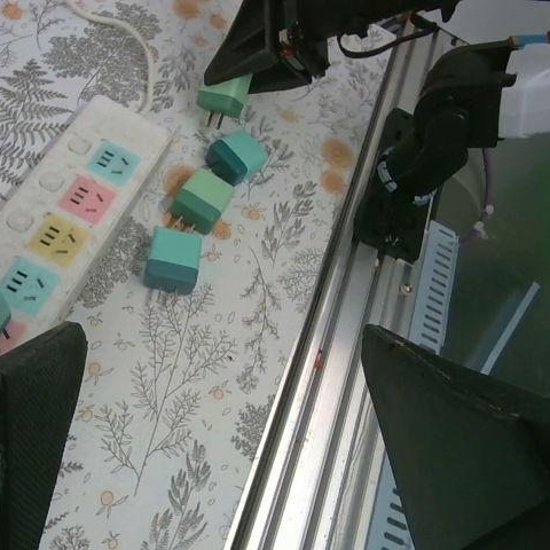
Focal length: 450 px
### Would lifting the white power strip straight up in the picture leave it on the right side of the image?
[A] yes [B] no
B

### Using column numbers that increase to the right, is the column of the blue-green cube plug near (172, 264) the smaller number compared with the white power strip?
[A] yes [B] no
B

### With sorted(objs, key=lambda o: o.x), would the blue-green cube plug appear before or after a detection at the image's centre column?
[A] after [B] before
B

